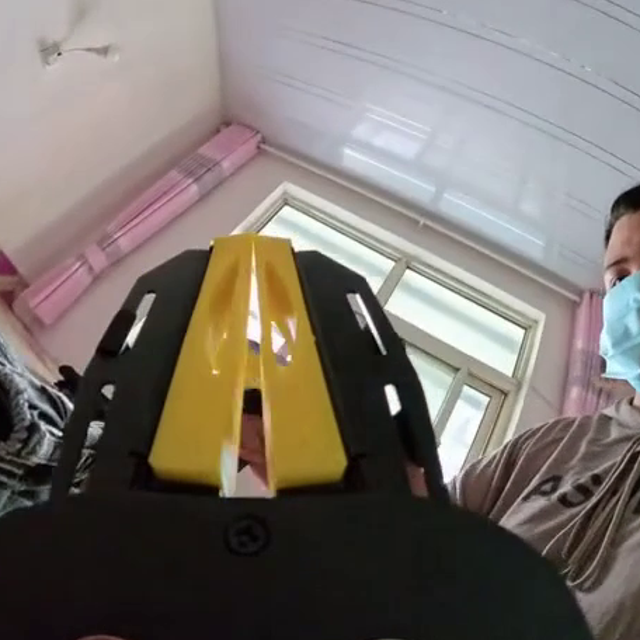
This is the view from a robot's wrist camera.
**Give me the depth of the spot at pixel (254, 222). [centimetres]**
approximately 248.0 centimetres

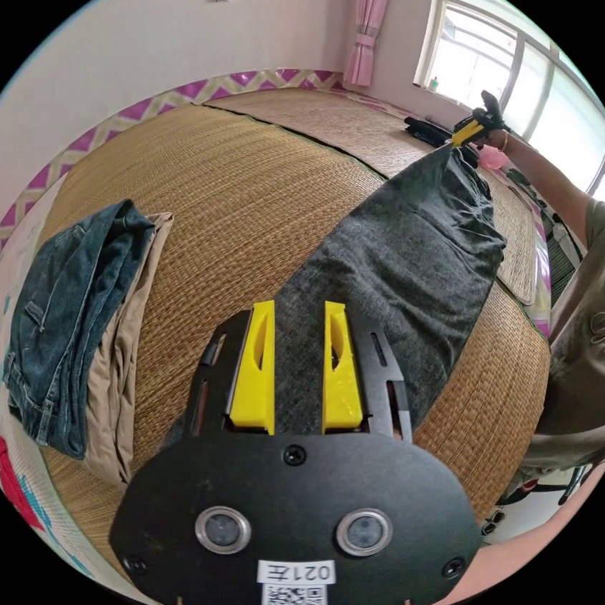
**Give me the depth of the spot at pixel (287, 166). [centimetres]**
approximately 35.7 centimetres

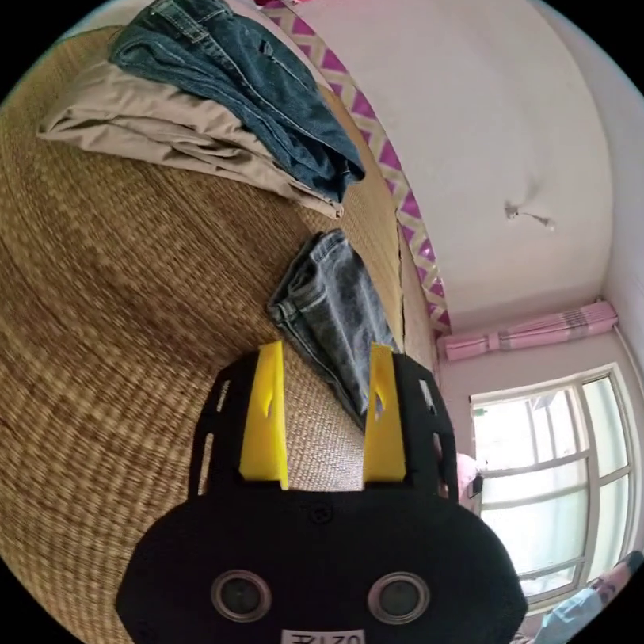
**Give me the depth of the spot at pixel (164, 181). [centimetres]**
approximately 11.8 centimetres

